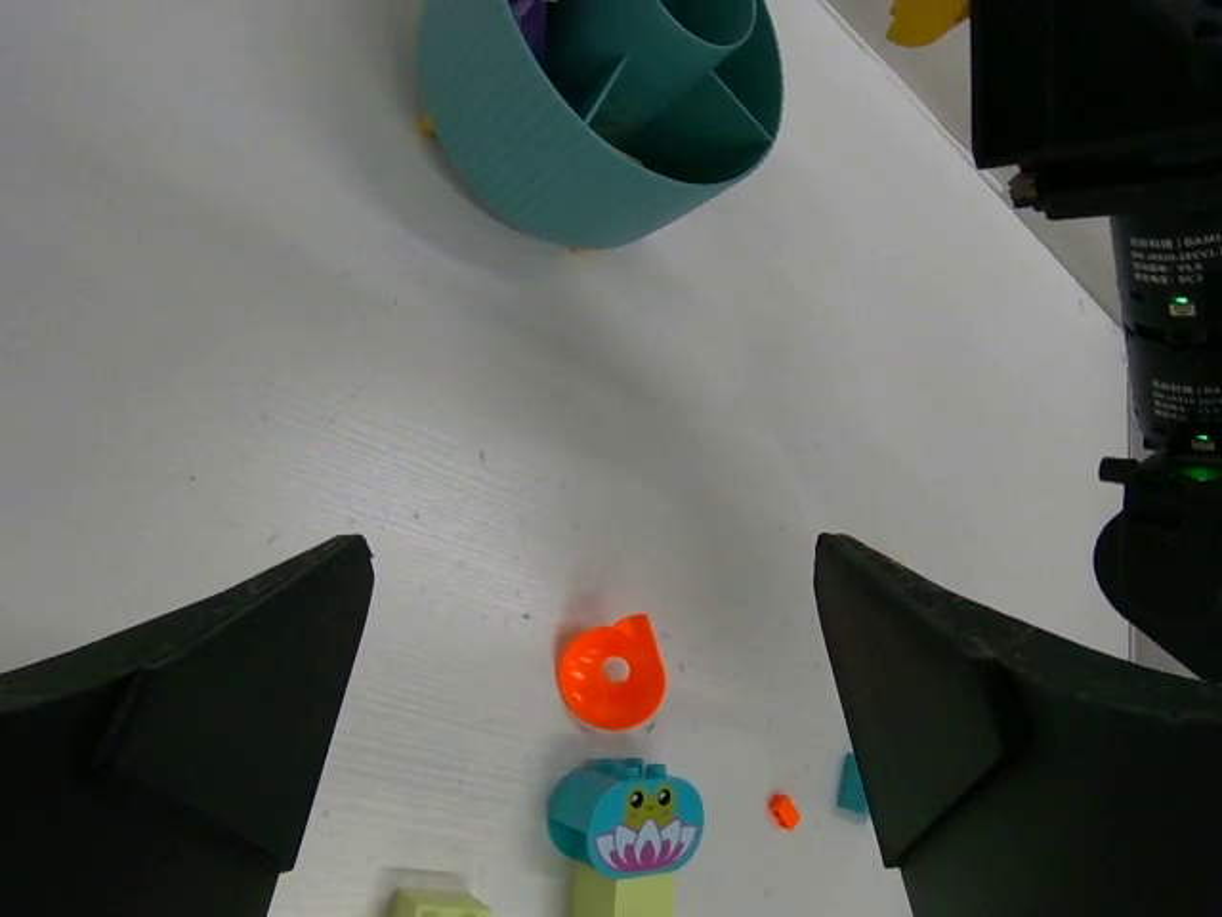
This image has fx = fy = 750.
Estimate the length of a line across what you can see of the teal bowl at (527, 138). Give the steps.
Real size ≈ 15.2 cm
Opposite edges: (434, 124), (779, 124)
Apparent size = 779 − 434 = 345 px
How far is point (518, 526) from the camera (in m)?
0.334
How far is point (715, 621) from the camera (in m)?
0.395
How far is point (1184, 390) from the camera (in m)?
0.263
